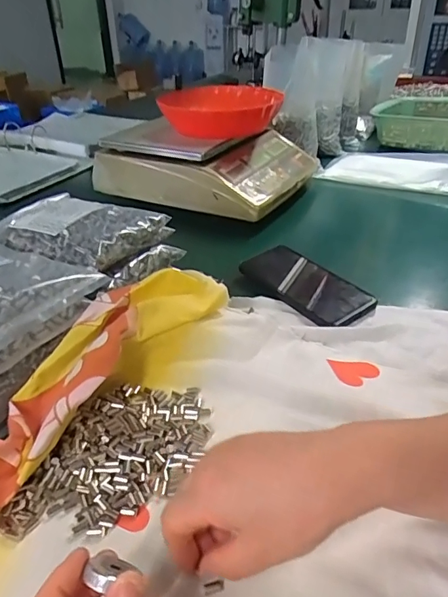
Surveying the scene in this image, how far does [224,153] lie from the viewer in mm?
729

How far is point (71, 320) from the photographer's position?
42.4cm

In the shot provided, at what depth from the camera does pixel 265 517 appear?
242 millimetres

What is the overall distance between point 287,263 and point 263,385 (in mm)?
242

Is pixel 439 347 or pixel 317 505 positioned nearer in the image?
pixel 317 505

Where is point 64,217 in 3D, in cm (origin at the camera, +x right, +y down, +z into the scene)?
(-17.3, -8.7, 50.6)

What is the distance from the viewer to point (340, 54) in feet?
3.26

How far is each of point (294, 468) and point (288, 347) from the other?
21.2 centimetres

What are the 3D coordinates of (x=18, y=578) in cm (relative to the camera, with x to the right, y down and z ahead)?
(-12.8, 17.5, 28.8)

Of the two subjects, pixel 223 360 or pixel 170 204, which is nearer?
pixel 223 360

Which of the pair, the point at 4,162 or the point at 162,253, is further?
the point at 4,162

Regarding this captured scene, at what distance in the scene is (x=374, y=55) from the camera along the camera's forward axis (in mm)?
1094

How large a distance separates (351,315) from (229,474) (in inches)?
11.54

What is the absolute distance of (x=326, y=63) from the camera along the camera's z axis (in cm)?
97.6

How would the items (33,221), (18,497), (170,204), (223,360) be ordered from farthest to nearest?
(170,204) → (33,221) → (223,360) → (18,497)

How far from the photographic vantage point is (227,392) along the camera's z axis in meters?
0.41

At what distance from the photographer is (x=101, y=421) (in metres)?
0.38

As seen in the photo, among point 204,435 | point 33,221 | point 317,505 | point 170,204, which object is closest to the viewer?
point 317,505

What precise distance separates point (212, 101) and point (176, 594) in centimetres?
79.5

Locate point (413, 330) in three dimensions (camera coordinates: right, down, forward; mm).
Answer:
(193, 33, 476)

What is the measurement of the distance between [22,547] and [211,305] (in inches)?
9.77

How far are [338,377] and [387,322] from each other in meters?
0.10

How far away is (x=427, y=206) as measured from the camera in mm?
800
